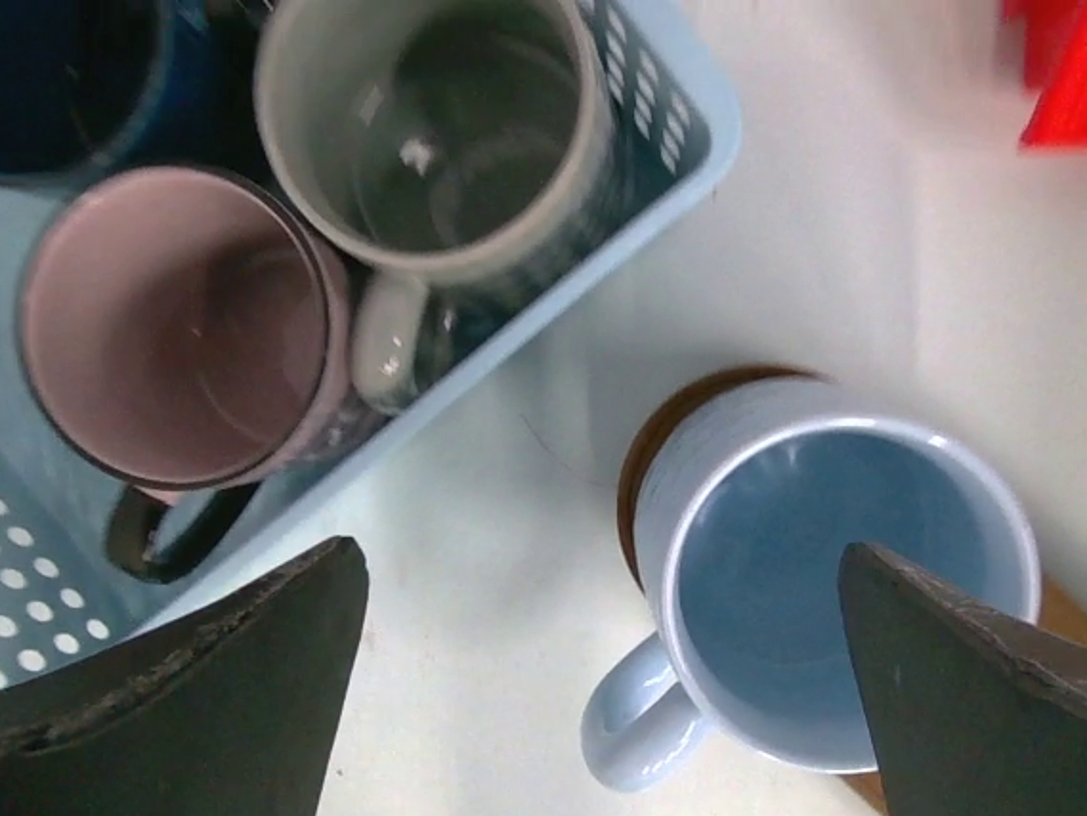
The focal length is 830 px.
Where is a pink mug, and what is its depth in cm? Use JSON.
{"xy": [176, 325], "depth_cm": 28.4}
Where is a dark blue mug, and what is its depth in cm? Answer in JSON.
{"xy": [4, 79], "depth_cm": 26.4}
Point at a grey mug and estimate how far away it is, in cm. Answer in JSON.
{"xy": [432, 115], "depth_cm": 29.4}
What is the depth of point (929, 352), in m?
0.30
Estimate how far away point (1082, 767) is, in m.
0.07
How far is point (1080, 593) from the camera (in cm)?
30.6
